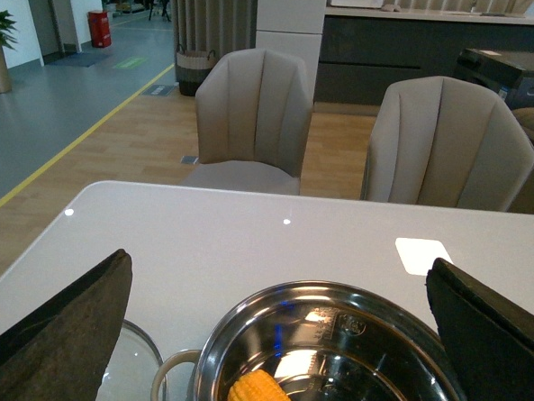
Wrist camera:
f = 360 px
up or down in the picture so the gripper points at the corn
down
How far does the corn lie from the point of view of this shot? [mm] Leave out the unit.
337
